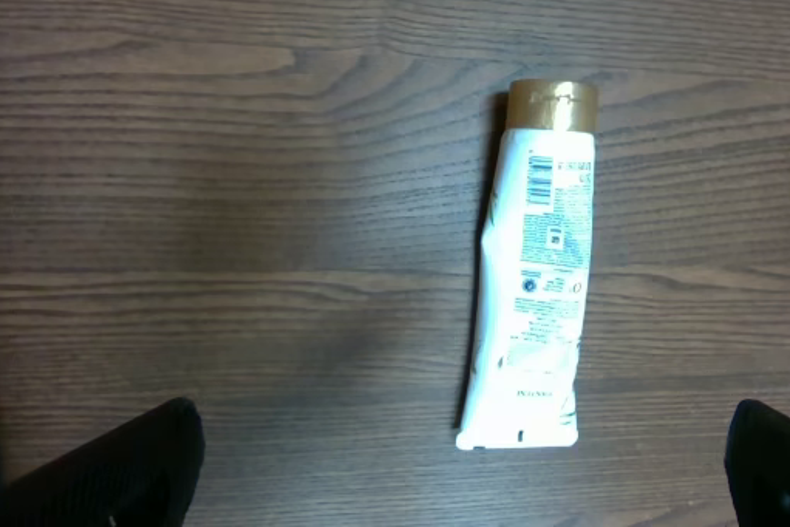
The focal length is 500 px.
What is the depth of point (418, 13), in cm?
28.0
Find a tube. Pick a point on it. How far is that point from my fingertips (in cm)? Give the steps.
Where the fingertips would meet: pixel (451, 428), depth ≈ 9.5 cm
Tube: pixel (518, 416), depth ≈ 28.6 cm
Ahead = object depth - fingertip depth = 28.6 - 9.5 = 19.1 cm
Right of the fingertips ≈ 3.6 cm
Down from the fingertips ≈ 6.1 cm
Total distance = √(ahead² + right² + down²) = √(19.1² + 3.6² + 6.1²) = 20.4 cm
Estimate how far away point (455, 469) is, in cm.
30.6
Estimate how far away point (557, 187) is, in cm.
26.0
